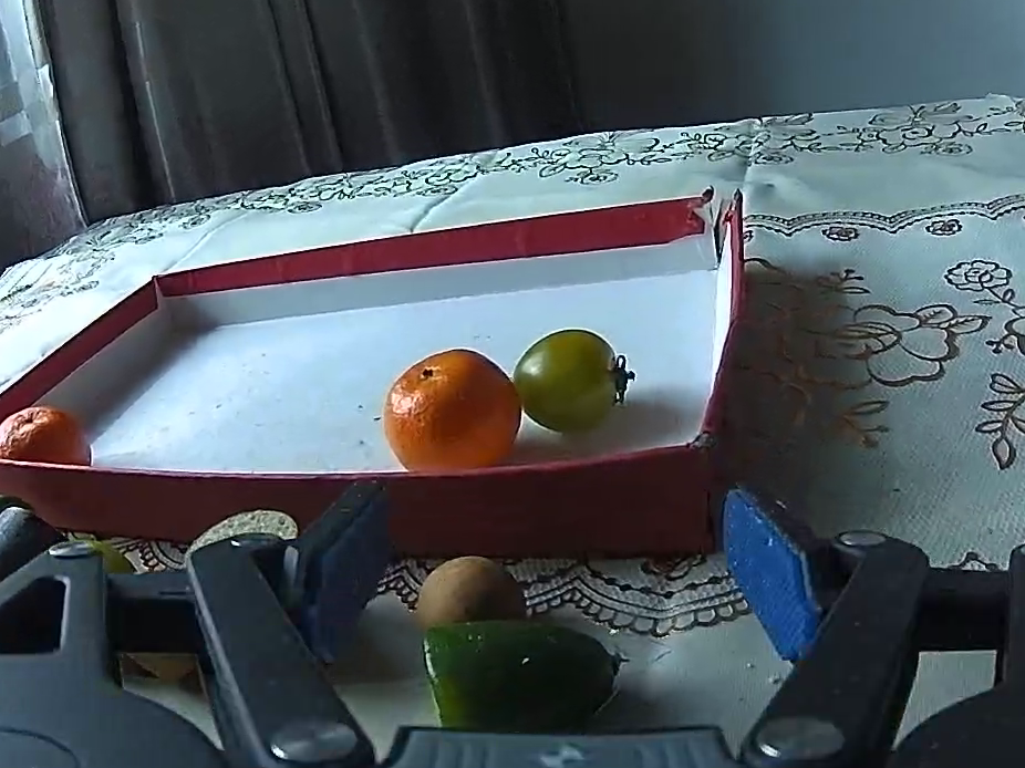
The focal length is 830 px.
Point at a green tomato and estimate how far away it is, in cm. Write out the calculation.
Position in the image: (569, 380)
Opposite edges: (531, 420), (608, 342)
Span in the image = √((608 − 531)² + (420 − 342)²) = 110 px
Physical span ≈ 3.5 cm
Depth = focal length × physical span ÷ span in the image = 830 × 3.5 ÷ 110 = 26.4 cm
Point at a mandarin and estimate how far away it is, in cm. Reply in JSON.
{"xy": [453, 410], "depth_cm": 24.8}
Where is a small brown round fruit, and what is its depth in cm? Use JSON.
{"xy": [470, 592], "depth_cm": 18.4}
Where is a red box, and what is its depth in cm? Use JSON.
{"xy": [546, 508], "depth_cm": 20.9}
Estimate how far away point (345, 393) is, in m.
0.33
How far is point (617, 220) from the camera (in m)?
0.38
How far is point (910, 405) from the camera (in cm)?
25.1
